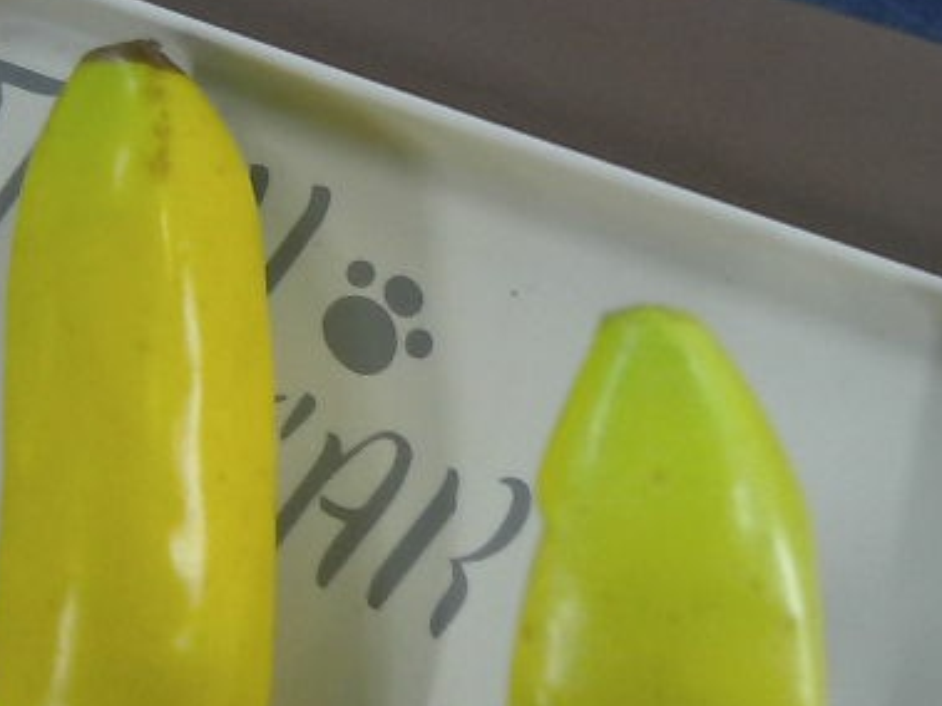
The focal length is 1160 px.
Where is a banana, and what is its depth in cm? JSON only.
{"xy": [128, 667], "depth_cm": 16.2}
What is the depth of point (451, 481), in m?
0.197
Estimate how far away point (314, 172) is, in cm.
20.5
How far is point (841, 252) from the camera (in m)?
0.189
